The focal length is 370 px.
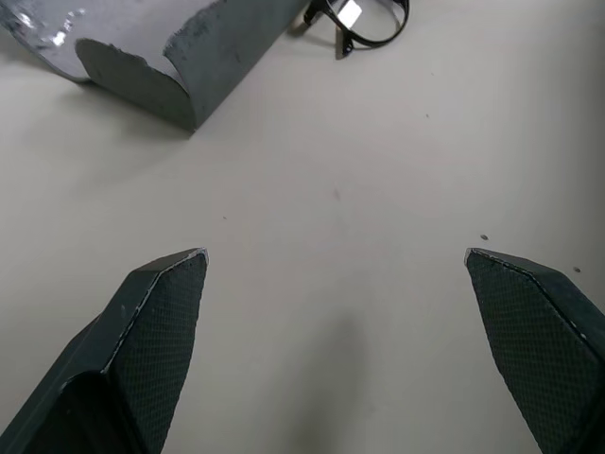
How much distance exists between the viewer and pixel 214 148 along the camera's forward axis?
16.2 centimetres

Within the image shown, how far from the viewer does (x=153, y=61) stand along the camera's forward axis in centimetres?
14.3

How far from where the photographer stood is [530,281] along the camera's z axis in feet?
0.240

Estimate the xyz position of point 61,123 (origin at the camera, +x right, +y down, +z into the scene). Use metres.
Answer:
(-0.107, -0.048, 0.165)

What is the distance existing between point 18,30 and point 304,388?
0.199 meters

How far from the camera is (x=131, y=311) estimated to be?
0.064 m

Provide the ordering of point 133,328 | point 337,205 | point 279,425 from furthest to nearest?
point 337,205 > point 279,425 > point 133,328

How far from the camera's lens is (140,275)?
72mm

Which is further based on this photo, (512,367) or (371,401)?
(371,401)

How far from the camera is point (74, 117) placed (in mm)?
167

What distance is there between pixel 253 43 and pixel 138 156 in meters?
0.076

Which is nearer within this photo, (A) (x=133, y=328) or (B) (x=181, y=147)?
(A) (x=133, y=328)

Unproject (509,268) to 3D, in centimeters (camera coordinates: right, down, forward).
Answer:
(4.5, 0.8, 8.1)

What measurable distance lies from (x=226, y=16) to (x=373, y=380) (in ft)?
0.481

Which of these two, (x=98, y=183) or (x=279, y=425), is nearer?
(x=279, y=425)

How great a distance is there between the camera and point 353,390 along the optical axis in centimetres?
11.6

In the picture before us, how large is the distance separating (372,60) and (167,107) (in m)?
0.105

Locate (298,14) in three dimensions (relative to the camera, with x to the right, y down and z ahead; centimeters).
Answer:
(-0.2, -11.7, 20.1)

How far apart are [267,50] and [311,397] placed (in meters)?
0.165

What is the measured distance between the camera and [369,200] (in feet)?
0.494

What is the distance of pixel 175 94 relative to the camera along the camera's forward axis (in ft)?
0.483

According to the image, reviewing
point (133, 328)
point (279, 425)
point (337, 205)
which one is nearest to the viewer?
point (133, 328)

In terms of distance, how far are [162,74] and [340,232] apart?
0.090 metres
